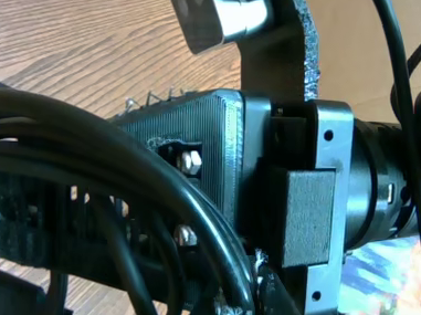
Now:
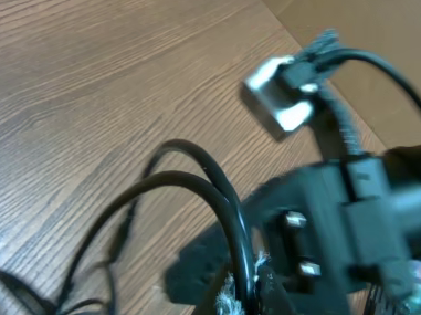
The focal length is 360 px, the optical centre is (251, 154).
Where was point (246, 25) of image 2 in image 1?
out of view
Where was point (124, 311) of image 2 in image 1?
hidden
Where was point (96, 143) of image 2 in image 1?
[27, 42]
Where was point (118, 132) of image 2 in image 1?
[57, 38]
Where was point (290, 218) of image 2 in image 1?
moved
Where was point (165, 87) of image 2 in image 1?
[121, 7]
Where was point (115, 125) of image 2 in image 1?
[55, 29]
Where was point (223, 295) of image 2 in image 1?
on the gripper
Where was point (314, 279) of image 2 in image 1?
moved
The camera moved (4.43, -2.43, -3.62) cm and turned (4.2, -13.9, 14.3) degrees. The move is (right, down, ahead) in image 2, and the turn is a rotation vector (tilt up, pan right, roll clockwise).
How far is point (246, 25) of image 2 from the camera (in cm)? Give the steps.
In image 1: out of view, so can't triangulate
Depth: about 81.9 cm
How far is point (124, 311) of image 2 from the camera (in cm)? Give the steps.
In image 1: hidden, so can't triangulate
Depth: about 40.4 cm
